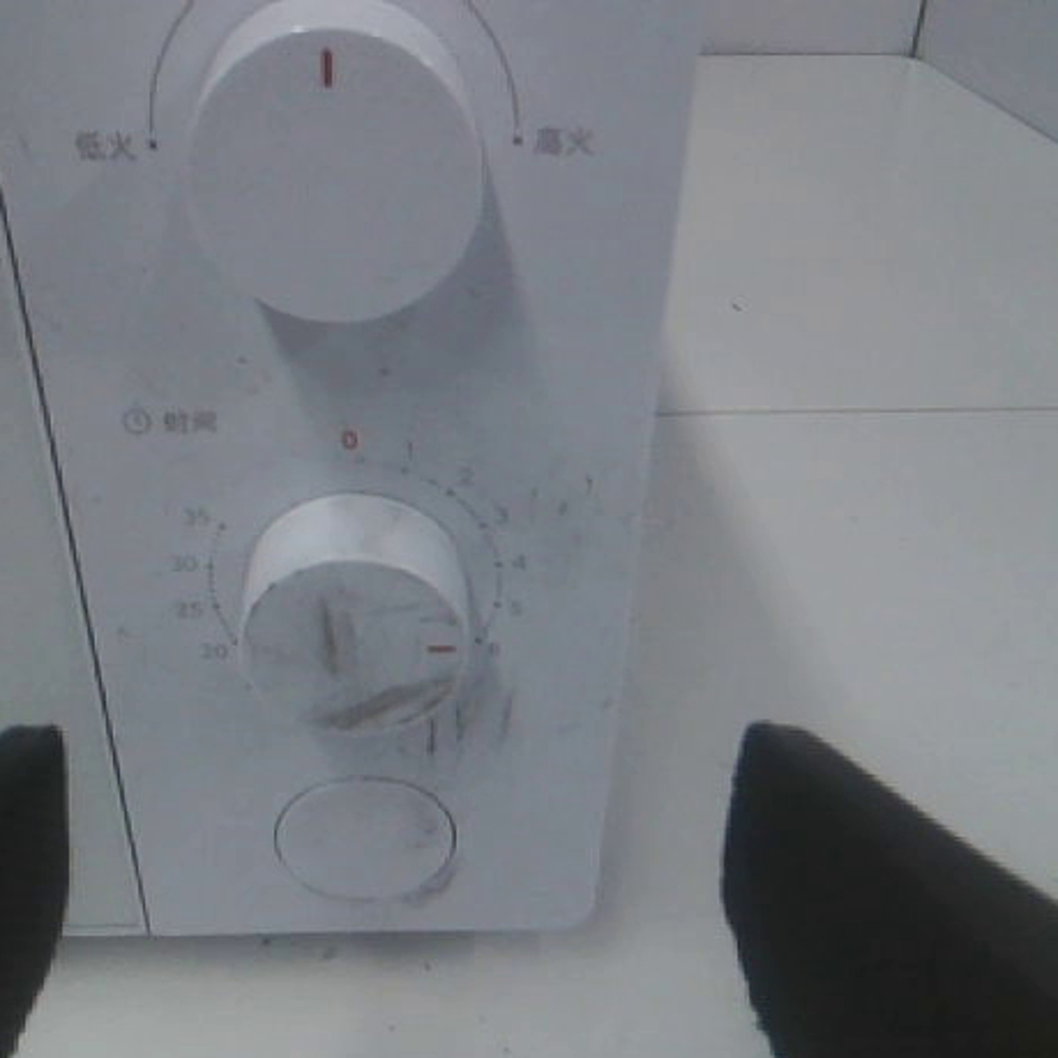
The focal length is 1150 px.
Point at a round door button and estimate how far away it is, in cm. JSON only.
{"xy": [358, 837], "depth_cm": 22.7}
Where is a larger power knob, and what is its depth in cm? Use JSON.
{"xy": [337, 157], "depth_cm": 13.8}
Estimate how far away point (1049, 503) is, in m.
0.412
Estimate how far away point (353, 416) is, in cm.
17.5
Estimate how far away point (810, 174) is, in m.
0.712
